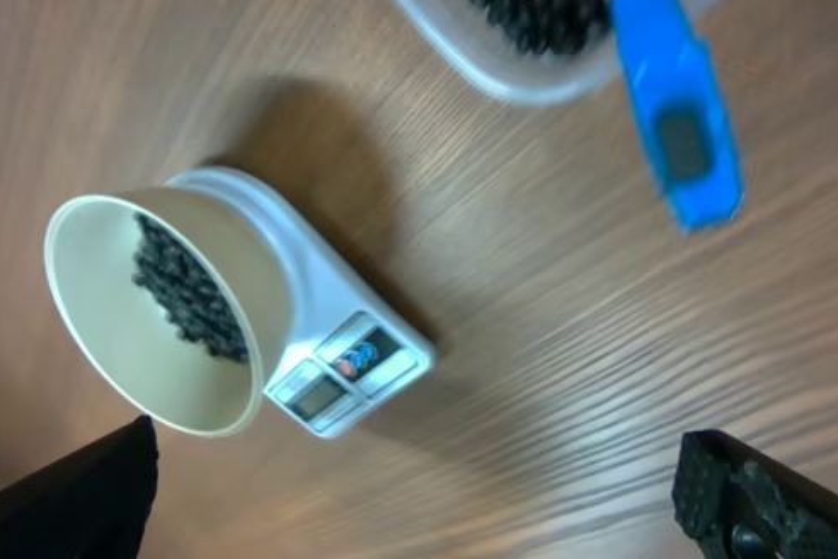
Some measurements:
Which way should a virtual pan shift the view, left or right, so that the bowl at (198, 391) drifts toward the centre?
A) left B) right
A)
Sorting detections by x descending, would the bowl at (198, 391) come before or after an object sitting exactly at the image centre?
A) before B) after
B)
